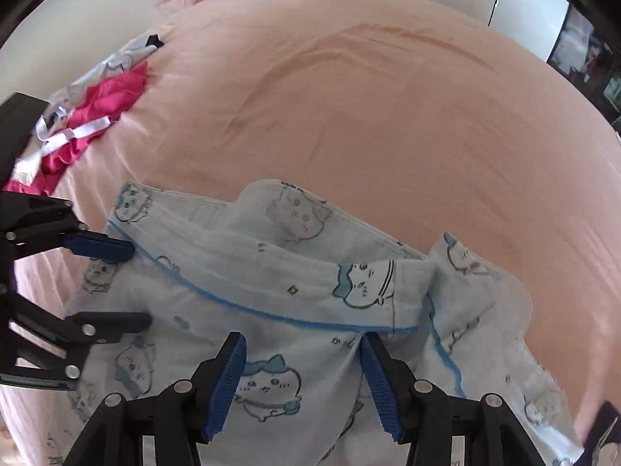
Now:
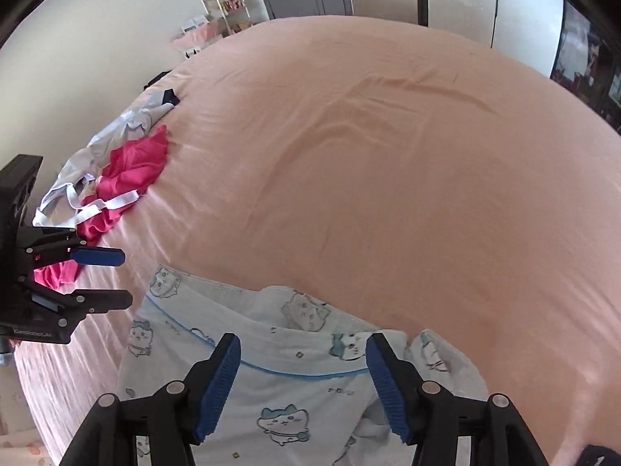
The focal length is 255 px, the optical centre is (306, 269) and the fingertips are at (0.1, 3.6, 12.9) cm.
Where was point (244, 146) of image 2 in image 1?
[226, 67]
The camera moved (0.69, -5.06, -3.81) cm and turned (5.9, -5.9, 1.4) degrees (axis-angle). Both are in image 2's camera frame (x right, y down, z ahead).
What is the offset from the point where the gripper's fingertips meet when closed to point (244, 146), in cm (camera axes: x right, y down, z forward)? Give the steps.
Match in image 1: (226, 67)
Lens distortion: too large to triangulate
Depth by eye: about 27.6 cm
Right of the camera: about -7.5 cm
Down from the camera: about -14.9 cm
Offset = (right, down, depth) - fingertips = (-7.5, -14.9, 27.6) - (0.1, 3.6, 12.9) = (-7.6, -18.5, 14.7) cm
Would the fingertips close on that exact spot? no
